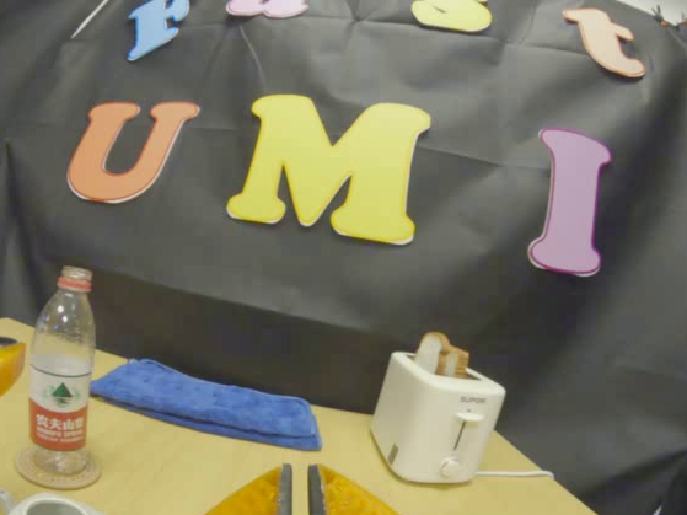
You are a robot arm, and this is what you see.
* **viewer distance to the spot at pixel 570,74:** 68.3 centimeters
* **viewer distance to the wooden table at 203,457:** 41.4 centimeters
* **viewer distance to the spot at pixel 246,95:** 79.0 centimeters
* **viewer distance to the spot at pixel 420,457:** 44.4 centimeters
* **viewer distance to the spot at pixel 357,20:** 78.6 centimeters
